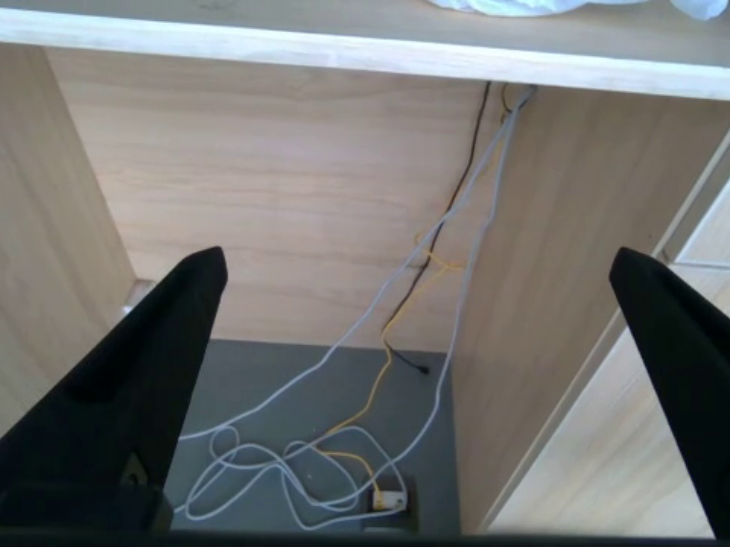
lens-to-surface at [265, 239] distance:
1.060 meters
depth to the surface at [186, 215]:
1.031 meters
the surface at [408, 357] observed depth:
1.268 meters
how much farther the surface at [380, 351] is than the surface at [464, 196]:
0.351 meters
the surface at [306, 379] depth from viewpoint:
1.236 meters
